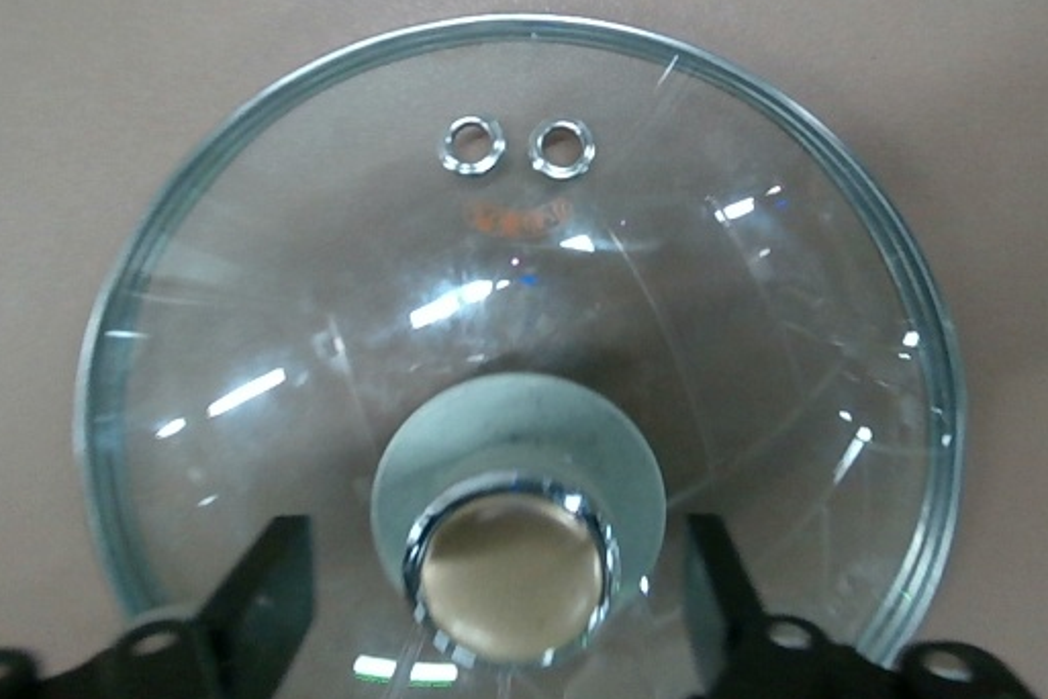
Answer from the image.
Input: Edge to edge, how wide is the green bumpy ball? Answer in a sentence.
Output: I don't see the green bumpy ball anywhere in the frame.
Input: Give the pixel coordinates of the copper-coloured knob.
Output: [507, 573]
